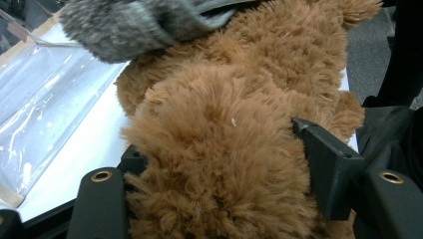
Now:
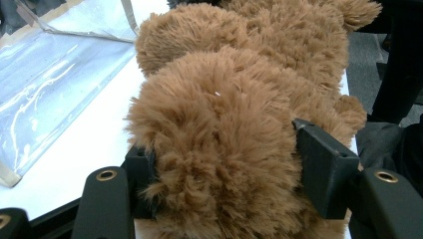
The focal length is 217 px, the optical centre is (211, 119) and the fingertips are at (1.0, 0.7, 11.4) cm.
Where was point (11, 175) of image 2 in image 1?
[14, 197]
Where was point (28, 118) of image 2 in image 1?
[28, 136]
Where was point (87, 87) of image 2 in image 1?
[82, 99]
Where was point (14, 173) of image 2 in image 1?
[17, 194]
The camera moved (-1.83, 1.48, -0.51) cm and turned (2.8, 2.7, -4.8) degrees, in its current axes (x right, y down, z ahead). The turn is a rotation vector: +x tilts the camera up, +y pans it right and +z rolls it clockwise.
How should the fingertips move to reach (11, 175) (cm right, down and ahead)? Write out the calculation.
Same point in image 1: (14, 197)
Lens distortion: small
Without the rotation = (14, 197) rotated by (-2.8, -2.7, 4.8) degrees = (-16, 195)
Parallax in x = -16 − 11 = -27 px
Pixels from centre = -16 − 211 = -227 px
Depth = (focal length × move right − pixels from centre × move ahead) / parallax = (217 × (-1.83) − (-227) × (-0.51)) / (-27) = (-397.11 − 115.77) / (-27) = -512.88 / (-27) = 19.0 cm
Right of the camera ≈ -17.7 cm
Down from the camera ≈ 5.0 cm
From the fingertips = (right, down, depth) − fingertips = (-17.7, 5.0, 19.0) − (1.0, 0.7, 11.4) = (-18.7, 4.3, 7.6) cm
Would the fingertips close on that exact spot? no
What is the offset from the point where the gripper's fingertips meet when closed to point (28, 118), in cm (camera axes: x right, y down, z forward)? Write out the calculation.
Same point in image 1: (28, 136)
Lens distortion: small
Without the rotation = (28, 136) rotated by (-2.8, -2.7, 4.8) degrees = (8, 131)
Parallax in x = 8 − 28 = -20 px
Pixels from centre = 8 − 211 = -203 px
Depth = (focal length × move right − pixels from centre × move ahead) / parallax = (217 × (-1.83) − (-203) × (-0.51)) / (-20) = (-397.11 − 103.53) / (-20) = -500.64 / (-20) = 25.0 cm
Right of the camera ≈ -21.3 cm
Down from the camera ≈ -0.2 cm
From the fingertips = (right, down, depth) − fingertips = (-21.3, -0.2, 25.0) − (1.0, 0.7, 11.4) = (-22.3, -0.9, 13.6) cm
Would the fingertips close on that exact spot? no
